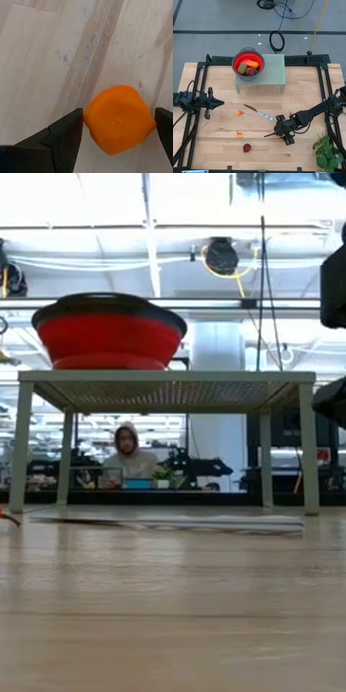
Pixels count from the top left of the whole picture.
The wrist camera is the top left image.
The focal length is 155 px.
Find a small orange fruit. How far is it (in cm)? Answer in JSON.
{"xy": [117, 117], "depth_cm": 8.5}
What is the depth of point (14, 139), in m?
0.12
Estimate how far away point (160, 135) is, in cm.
9.6
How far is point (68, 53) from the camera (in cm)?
12.6
